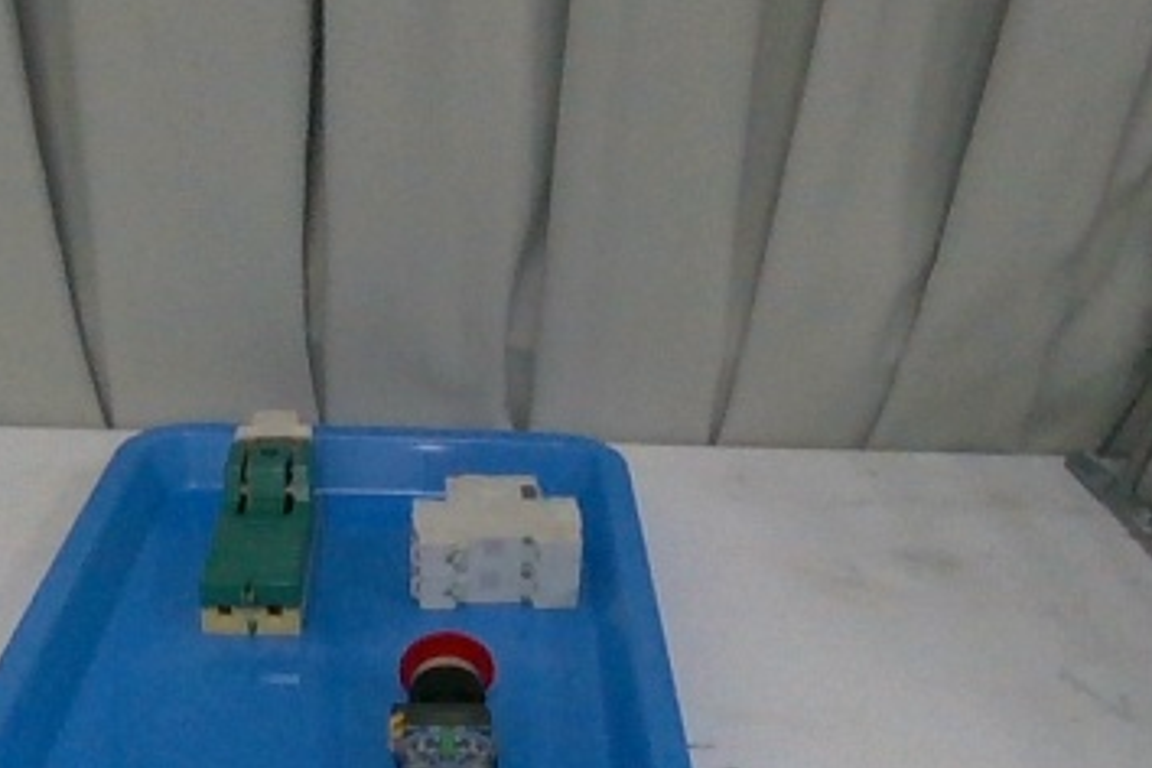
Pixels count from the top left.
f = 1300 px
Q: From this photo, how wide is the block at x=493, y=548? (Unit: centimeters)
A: About 7.5cm.
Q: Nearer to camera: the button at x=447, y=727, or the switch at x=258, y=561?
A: The button.
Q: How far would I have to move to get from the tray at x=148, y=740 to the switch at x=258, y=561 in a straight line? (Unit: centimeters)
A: About 10.1cm.
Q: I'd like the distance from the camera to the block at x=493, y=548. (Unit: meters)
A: About 0.582m.
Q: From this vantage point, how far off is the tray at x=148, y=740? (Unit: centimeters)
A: About 50.9cm.
